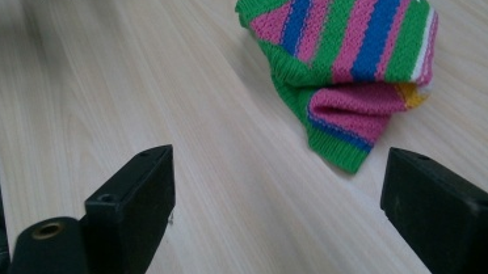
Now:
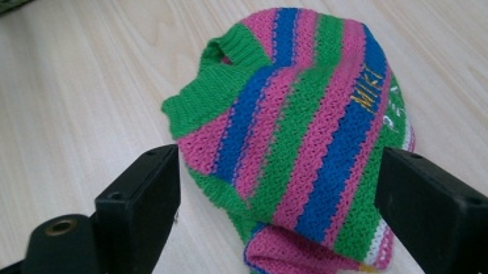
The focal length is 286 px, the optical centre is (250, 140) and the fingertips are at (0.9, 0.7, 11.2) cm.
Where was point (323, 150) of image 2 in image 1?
[367, 17]
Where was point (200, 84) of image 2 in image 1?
out of view
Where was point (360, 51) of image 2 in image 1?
out of view
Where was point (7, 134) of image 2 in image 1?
[91, 63]
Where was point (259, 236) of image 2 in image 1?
[319, 92]
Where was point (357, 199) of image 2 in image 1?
[399, 40]
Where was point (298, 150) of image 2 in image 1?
[347, 21]
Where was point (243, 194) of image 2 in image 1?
[304, 60]
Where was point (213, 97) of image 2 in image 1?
out of view
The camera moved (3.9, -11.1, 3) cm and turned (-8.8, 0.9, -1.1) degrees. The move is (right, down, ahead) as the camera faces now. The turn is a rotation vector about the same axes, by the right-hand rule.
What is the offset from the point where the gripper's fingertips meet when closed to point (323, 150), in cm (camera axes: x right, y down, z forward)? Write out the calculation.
Same point in image 1: (367, 17)
Lens distortion: small
With the camera's turn undone = (367, 17) rotated by (8.8, -0.9, 1.1) degrees = (374, -36)
Shift in y = -36 - 150 = -186 px
Pixels from centre = -36 - 140 = -176 px
Depth = (focal length * move down - pixels from centre * move ahead) / shift = (286 * (-11.1) - (-176) * 3) / (-186) = (-3174.6 - (-528)) / (-186) = -2646.6 / (-186) = 14.2 cm
Right of the camera = (x - centre x) * depth / focal length = (323 - 250) * 14.2 / 286 = 3.6 cm
Down from the camera = (y - centre y) * depth / focal length = (150 - 140) * 14.2 / 286 = 0.5 cm
From the fingertips = (right, down, depth) - fingertips = (3.6, 0.5, 14.2) - (0.9, 0.7, 11.2) = (2.7, -0.2, 3.0) cm
Would closing now pinch that exact spot? no
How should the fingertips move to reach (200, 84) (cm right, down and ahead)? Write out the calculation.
Same point in image 1: out of view, so can't triangulate
Depth by eye ≈ 16.0 cm
Right of the camera = (x - centre x) * depth / focal length = (200 - 250) * 16.0 / 286 = -2.8 cm
Down from the camera = (y - centre y) * depth / focal length = (84 - 140) * 16.0 / 286 = -3.1 cm
From the fingertips = (right, down, depth) - fingertips = (-2.8, -3.1, 16.0) - (0.9, 0.7, 11.2) = (-3.7, -3.8, 4.8) cm
Would closing now pinch that exact spot? no
